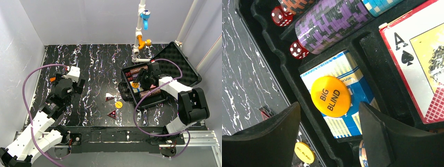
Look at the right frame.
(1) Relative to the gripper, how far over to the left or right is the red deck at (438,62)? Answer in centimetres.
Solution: Right by 8.0 centimetres
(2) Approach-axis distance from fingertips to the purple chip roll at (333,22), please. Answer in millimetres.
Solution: Around 37 millimetres
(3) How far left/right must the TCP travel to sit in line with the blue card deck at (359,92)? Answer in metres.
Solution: Right by 0.030 metres
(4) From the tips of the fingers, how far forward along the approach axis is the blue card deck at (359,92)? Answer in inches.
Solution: Around 0.3 inches
